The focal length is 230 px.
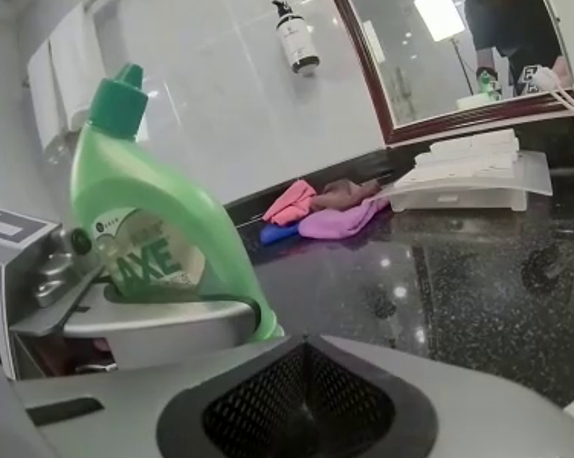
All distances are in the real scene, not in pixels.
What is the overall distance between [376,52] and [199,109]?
443mm

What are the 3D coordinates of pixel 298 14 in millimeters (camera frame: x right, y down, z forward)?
(16, -450, 372)

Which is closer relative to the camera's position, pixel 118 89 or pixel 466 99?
pixel 118 89

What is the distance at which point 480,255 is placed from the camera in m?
0.187

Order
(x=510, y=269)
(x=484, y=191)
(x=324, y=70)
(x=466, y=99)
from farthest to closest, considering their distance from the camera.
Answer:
(x=324, y=70) → (x=466, y=99) → (x=484, y=191) → (x=510, y=269)

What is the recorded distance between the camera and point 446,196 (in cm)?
28.3

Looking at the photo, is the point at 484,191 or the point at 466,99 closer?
the point at 484,191

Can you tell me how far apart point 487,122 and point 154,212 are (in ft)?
1.611

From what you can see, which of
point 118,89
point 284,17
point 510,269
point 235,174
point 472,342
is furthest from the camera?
point 235,174

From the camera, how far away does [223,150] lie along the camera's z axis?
1.813ft

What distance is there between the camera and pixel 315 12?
406 mm

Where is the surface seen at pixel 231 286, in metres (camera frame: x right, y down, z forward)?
(-0.032, 0.033, 0.129)

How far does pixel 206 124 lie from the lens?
53.4cm

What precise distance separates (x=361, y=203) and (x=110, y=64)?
792mm

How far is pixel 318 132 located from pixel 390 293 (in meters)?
0.419

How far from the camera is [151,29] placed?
455 millimetres

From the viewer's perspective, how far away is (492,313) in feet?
0.431

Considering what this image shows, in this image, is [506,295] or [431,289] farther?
[431,289]

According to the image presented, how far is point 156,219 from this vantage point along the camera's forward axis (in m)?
0.119

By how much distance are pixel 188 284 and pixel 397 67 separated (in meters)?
0.549

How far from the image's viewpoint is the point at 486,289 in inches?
5.99

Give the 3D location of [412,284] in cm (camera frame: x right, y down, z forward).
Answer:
(12.1, 5.6, 20.3)

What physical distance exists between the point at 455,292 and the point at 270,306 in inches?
7.91
